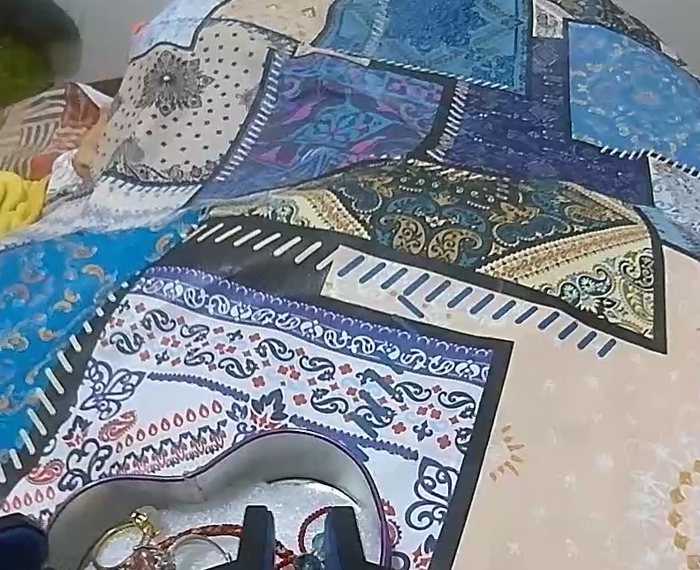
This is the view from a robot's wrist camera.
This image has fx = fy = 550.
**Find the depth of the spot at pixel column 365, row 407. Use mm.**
It's about 200 mm away.

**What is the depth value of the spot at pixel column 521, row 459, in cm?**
Its depth is about 18.2 cm.

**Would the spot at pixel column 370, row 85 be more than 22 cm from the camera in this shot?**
yes

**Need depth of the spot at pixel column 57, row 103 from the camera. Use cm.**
I'd estimate 96.0 cm.

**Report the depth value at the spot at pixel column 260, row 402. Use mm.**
Roughly 199 mm from the viewpoint.

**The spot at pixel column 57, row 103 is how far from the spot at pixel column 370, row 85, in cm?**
Just about 74.9 cm.

